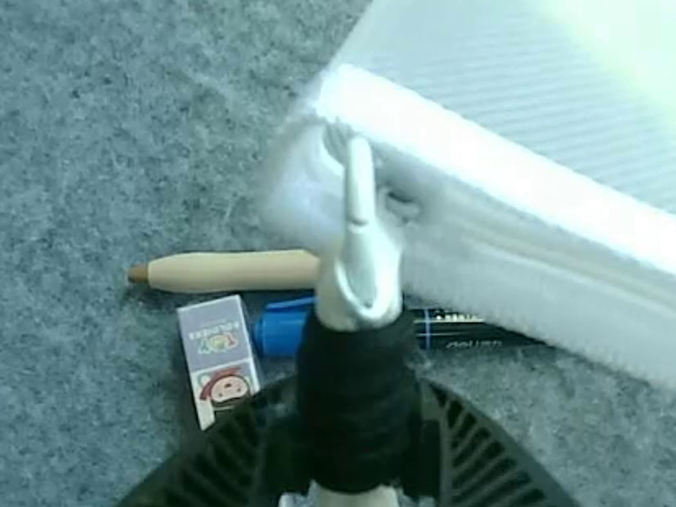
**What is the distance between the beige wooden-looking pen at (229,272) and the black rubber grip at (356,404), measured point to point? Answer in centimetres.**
9.8

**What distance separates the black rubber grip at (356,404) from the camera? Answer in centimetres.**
10.7

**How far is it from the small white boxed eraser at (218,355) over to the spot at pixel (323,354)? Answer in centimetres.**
8.4

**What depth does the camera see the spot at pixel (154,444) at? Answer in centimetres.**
19.5

